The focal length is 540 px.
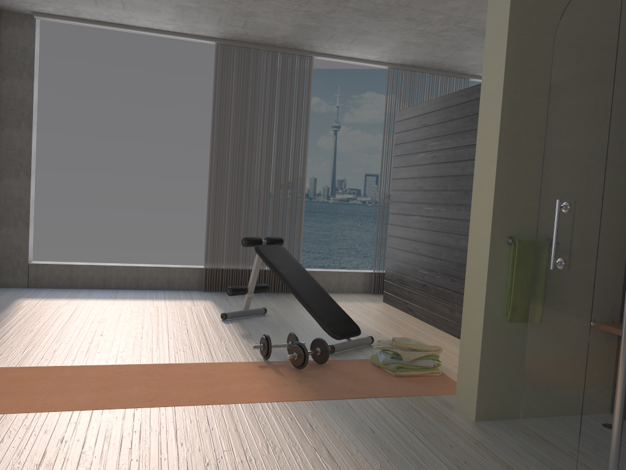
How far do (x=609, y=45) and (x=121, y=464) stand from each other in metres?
2.54

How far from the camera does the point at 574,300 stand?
7.34 ft

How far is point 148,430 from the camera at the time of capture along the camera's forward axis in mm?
2479

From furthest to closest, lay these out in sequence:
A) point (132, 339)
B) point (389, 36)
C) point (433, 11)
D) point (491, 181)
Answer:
point (389, 36) > point (433, 11) > point (132, 339) > point (491, 181)

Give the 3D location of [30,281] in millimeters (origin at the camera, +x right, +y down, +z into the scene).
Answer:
(-2932, 479, 5622)

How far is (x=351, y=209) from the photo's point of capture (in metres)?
35.7

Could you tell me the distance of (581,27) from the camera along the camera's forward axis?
2.26m

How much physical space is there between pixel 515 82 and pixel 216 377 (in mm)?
2330

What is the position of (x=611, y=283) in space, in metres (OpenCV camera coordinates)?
(1.13, 0.18, 2.06)

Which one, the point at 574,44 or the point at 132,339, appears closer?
the point at 574,44

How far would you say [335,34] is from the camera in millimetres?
5438

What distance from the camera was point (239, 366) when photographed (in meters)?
3.48

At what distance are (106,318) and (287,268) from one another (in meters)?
1.58

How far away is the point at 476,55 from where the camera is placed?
5.85m

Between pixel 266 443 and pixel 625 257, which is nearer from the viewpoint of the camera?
pixel 625 257

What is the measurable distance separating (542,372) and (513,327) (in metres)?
0.47

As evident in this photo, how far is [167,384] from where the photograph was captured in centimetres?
309

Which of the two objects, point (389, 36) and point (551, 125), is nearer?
point (551, 125)

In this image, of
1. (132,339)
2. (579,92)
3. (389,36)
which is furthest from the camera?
(389,36)

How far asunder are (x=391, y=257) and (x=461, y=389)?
10.1 feet

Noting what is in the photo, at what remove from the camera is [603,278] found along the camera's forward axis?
82.5 inches

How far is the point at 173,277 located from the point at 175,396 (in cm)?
325

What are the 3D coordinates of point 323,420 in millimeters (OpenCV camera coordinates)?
(51, 929, 2716)
